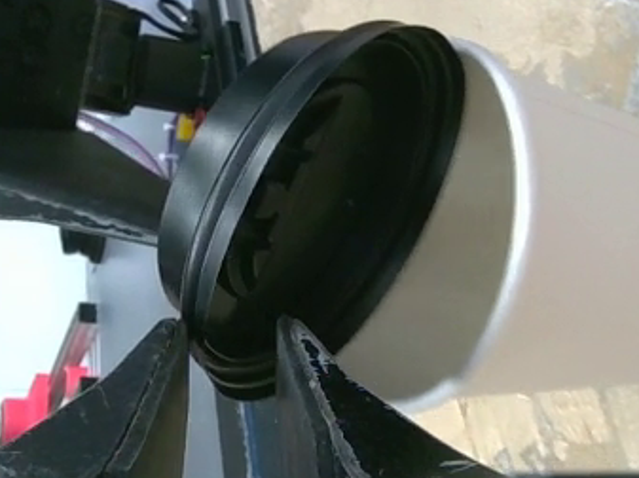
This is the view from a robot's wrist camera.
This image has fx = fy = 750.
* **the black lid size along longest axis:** 0.075 meters.
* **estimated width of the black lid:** 0.050 meters.
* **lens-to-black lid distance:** 0.144 meters.
